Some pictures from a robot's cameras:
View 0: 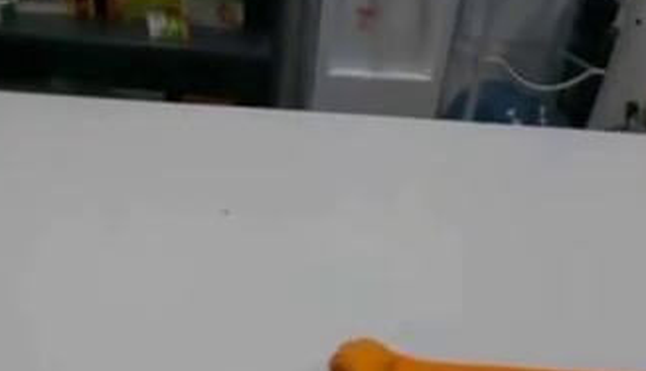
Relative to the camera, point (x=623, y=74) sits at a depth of 2.0 metres.
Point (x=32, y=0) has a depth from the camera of 1.5 metres.
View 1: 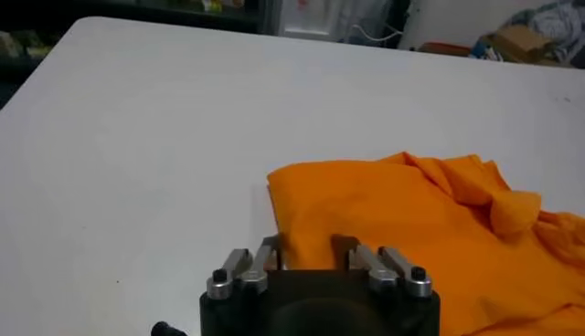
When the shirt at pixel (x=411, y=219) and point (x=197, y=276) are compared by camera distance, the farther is the shirt at pixel (x=411, y=219).
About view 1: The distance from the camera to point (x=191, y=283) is 0.2 metres.
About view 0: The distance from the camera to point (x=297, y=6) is 1.5 metres.
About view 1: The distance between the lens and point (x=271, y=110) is 0.4 metres.
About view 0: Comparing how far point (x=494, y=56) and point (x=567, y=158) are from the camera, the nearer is point (x=567, y=158).
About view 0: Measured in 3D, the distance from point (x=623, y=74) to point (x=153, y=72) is 1.4 metres.
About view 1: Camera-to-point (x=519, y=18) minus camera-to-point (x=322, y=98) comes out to 1.7 metres.
